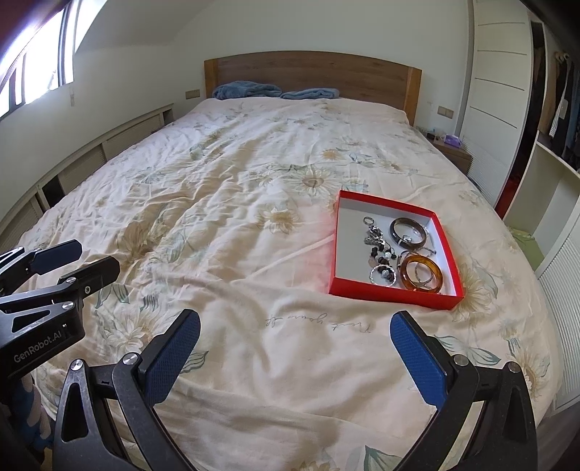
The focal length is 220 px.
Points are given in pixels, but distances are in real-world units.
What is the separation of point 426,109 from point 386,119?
0.78 meters

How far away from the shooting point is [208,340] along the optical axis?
228mm

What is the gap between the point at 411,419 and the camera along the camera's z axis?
15.1cm

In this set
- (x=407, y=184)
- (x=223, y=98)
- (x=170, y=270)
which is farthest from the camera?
(x=223, y=98)

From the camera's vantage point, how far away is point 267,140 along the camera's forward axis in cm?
72.0

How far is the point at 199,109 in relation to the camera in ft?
4.26

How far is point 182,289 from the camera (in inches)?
11.04

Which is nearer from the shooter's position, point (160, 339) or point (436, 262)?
point (160, 339)

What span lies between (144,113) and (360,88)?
1.88 metres

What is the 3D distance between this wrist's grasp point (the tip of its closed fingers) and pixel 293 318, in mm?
141

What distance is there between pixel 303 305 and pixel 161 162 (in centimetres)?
72.1

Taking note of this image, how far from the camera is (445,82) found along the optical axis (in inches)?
48.11

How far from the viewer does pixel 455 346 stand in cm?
22.3

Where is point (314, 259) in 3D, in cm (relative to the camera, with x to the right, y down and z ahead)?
(2.9, 1.8, 34.1)

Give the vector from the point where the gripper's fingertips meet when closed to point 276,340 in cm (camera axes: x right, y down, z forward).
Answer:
(-2.3, 7.0, 11.0)

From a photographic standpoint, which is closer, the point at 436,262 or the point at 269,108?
the point at 436,262

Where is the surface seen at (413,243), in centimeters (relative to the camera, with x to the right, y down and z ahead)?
(21.6, -0.6, 37.1)

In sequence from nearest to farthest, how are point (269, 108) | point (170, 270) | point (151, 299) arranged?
1. point (151, 299)
2. point (170, 270)
3. point (269, 108)

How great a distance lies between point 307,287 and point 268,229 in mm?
137

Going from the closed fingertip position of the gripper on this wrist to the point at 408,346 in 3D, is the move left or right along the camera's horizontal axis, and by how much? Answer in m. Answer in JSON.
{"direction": "right", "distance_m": 0.050}

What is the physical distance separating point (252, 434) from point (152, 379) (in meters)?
0.17

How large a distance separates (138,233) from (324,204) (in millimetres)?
382

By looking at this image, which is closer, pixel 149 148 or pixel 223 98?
pixel 149 148

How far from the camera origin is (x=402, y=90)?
4.454 ft

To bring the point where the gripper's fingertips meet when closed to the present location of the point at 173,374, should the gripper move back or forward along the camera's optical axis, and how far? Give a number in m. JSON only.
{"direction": "back", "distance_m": 0.057}

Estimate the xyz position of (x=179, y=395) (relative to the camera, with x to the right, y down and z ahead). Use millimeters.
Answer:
(-123, 157, 174)

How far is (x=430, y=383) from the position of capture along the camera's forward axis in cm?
6.1
